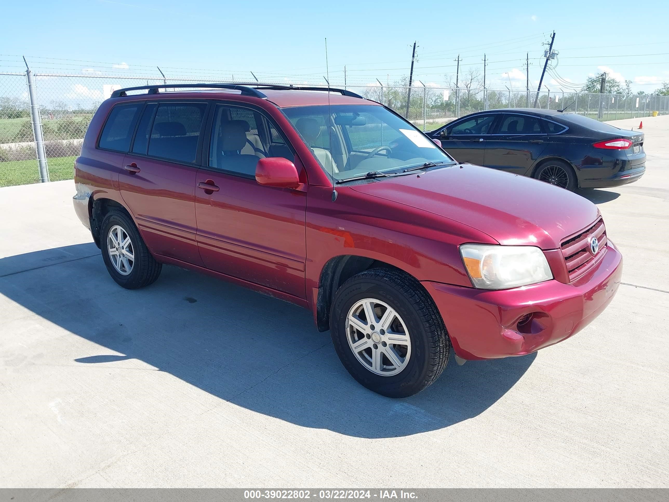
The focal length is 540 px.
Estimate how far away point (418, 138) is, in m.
4.590
